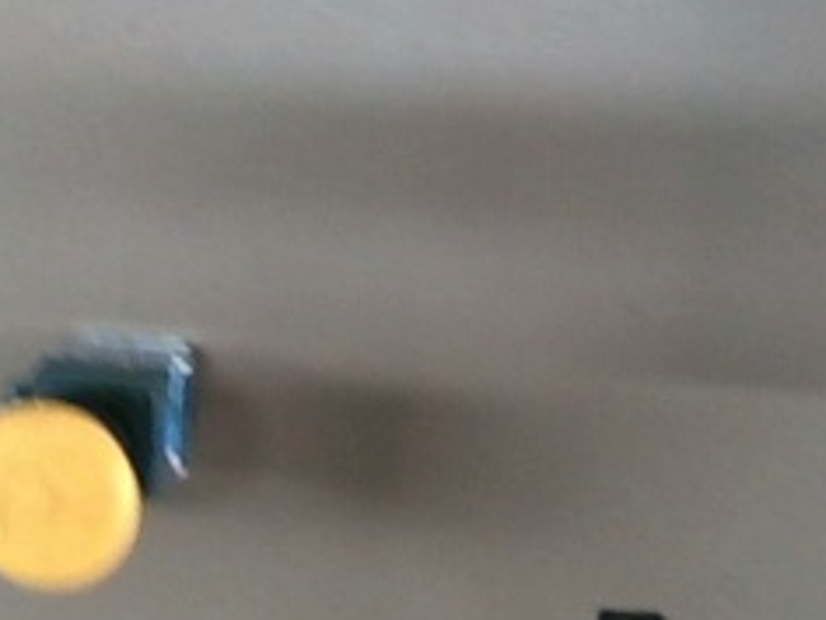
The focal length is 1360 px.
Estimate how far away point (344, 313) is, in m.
0.35
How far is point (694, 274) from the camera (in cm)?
33.7
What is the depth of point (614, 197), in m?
0.34
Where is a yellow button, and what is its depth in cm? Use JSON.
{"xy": [47, 478], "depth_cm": 27.5}
